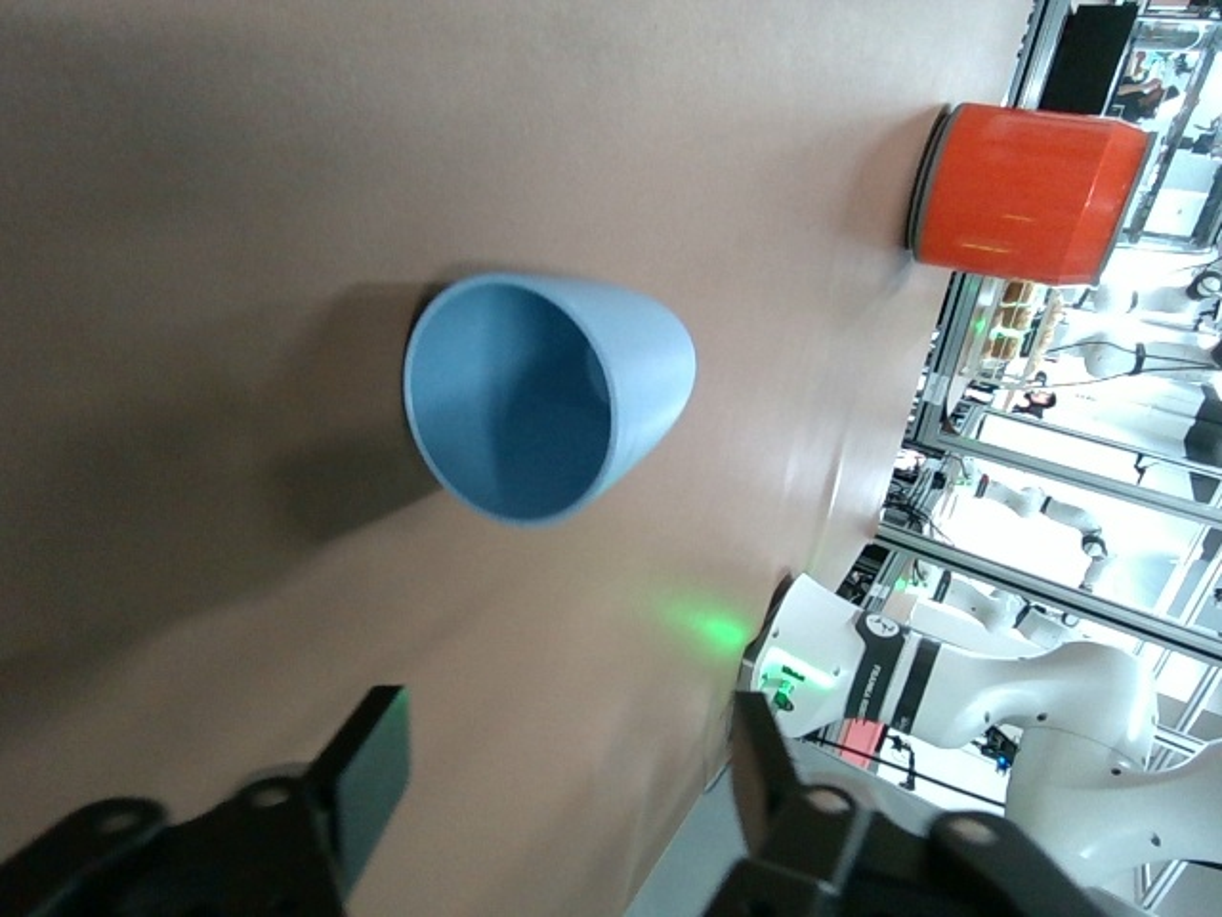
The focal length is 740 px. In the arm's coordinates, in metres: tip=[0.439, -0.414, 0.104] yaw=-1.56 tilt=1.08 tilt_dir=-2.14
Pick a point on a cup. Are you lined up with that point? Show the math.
Cup: at (545, 383)
Spot straight below the gripper: (260, 571)
Error right in the picture ≈ 0.132 m
Error up in the picture ≈ 0.003 m
Picture right, in the arm's axes = (cos(yaw), sin(yaw)) = (cos(-1.56), sin(-1.56)) = (0.011, -1.000)
Picture up, in the arm's axes = (-sin(yaw), cos(yaw)) = (1.000, 0.011)
Move = error right × picture right + error up × picture up = 0.132 × (0.011, -1.000) + 0.003 × (1.000, 0.011) = (0.004, -0.132) m
Goal = tip + move = (0.439, -0.414) + (0.004, -0.132) = (0.443, -0.546) m
Length of the move = √(0.004² + (-0.132)²) = 0.132 m
Lined up (within 0.02 m)? 0.132 ≥ 0.02, so no
